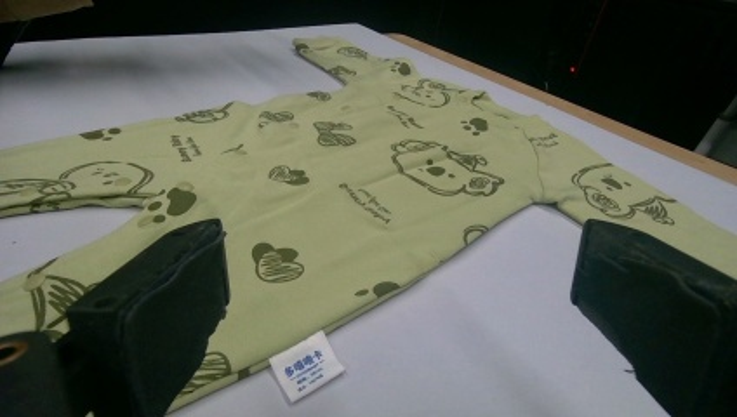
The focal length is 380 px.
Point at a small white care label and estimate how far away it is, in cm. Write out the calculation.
Location: (308, 376)
Opposite edges: (279, 382), (333, 351)
Apparent size = √((333 − 279)² + (382 − 351)²) = 62 px
Actual size ≈ 2.5 cm
Distance from the camera = focal length × actual size ÷ apparent size = 380 × 2.5 ÷ 62 = 15.3 cm
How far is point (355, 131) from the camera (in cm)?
32.9
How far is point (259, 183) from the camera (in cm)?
25.5
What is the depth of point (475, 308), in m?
0.192
